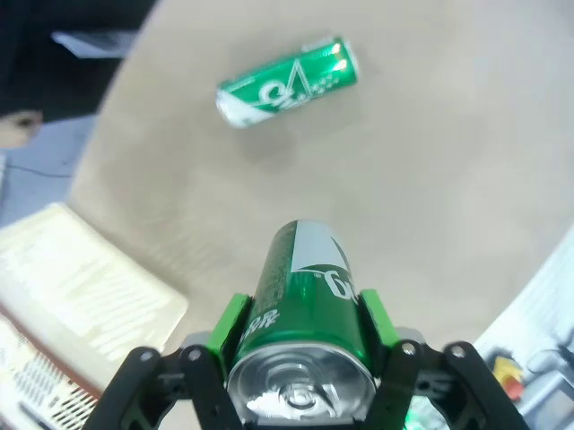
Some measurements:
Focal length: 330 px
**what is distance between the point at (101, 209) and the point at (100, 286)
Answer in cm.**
~11.0 cm

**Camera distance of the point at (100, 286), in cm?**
~34.2 cm

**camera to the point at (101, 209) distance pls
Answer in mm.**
~392 mm

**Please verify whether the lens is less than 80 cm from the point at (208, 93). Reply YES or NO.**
YES

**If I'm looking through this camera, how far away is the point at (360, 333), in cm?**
~11.2 cm

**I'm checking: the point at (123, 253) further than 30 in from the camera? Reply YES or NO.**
NO

